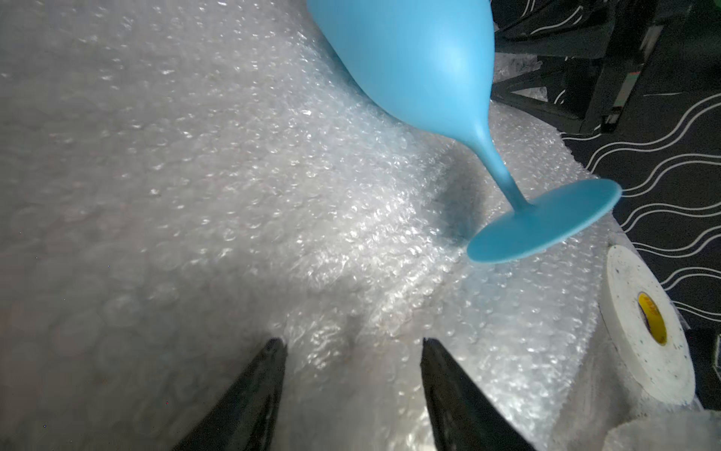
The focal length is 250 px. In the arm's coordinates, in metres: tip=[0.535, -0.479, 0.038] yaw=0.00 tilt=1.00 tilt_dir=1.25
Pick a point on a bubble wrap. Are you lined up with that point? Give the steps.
Bubble wrap: pixel (223, 207)
Going straight down, the gripper lands at: (342, 358)
Gap right in the picture ≈ -0.056 m
Gap up in the picture ≈ 0.052 m
Picture right, in the arm's axes = (cos(yaw), sin(yaw)) = (cos(0.00), sin(0.00)) = (1.000, 0.000)
Picture up, in the arm's axes = (-sin(yaw), cos(yaw)) = (0.000, 1.000)
Move = gap right × picture right + gap up × picture up = -0.056 × (1.000, 0.000) + 0.052 × (0.000, 1.000) = (-0.056, 0.052) m
Target = tip + move = (0.535, -0.479) + (-0.056, 0.052) = (0.479, -0.427) m
Distance to move = √((-0.056)² + 0.052²) = 0.076 m
Lined up (within 0.02 m)? 0.076 ≥ 0.02, so no
